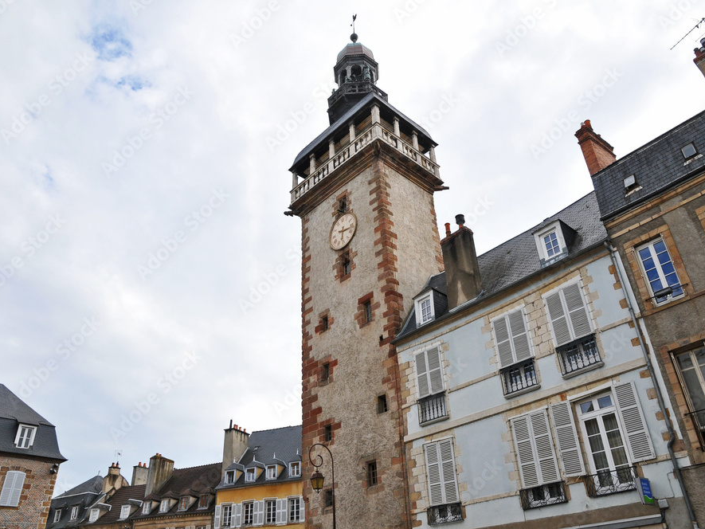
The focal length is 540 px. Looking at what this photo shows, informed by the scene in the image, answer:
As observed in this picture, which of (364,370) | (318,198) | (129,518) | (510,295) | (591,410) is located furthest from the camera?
(129,518)

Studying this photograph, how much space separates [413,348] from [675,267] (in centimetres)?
774

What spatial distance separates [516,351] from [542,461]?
2.71 m

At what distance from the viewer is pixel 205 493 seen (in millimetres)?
35722

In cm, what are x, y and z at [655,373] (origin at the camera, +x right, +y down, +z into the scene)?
(613, 220, 1098)

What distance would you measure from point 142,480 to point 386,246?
35812mm

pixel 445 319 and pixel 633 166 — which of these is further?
pixel 445 319

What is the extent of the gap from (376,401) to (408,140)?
12.8 metres

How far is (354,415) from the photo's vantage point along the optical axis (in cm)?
1789

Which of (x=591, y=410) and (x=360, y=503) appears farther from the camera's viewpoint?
(x=360, y=503)

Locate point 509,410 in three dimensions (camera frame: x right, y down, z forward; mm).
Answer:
(3875, 3606, 13408)

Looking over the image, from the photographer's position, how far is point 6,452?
2527 cm

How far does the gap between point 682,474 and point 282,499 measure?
25.8 m

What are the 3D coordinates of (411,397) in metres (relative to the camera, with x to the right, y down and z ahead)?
(1.75, 3.93, 16.16)

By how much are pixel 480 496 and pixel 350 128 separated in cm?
1594

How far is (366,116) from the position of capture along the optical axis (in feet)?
79.4

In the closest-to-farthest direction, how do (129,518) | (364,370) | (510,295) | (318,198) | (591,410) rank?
(591,410) → (510,295) → (364,370) → (318,198) → (129,518)

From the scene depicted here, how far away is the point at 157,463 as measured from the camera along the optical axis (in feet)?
132

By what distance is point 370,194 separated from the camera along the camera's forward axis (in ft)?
70.4

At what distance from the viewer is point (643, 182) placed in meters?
12.6

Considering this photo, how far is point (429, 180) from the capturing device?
2383 cm

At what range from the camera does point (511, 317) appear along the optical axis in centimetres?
1433
